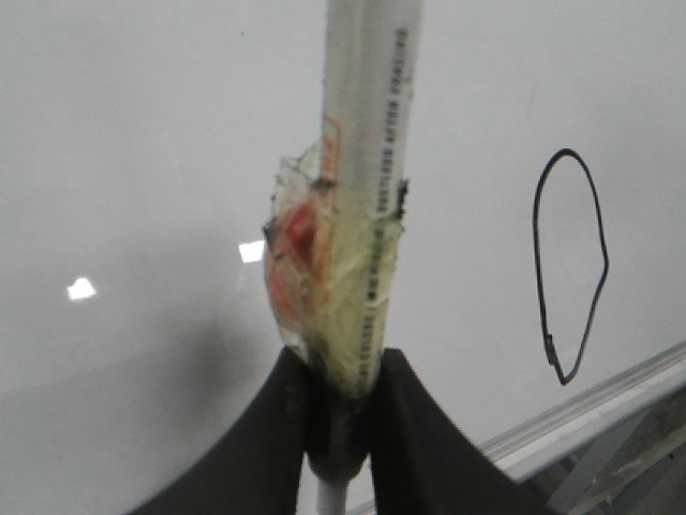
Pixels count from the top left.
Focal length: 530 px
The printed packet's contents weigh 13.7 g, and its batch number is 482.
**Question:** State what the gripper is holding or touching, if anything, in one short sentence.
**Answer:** The gripper appears to be holding a long, narrow printed packet.

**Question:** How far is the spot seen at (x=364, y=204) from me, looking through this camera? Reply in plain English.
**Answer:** I'd say 3.6 in.

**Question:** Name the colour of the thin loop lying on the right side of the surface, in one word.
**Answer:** Black

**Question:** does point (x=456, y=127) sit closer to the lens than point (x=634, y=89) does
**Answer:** yes

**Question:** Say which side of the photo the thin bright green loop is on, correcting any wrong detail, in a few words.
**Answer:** The loop is black, not green; it's on the right.

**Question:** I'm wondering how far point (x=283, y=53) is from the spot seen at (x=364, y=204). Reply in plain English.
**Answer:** It's about 3.6 in.

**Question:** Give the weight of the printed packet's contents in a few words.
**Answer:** 13.7 g

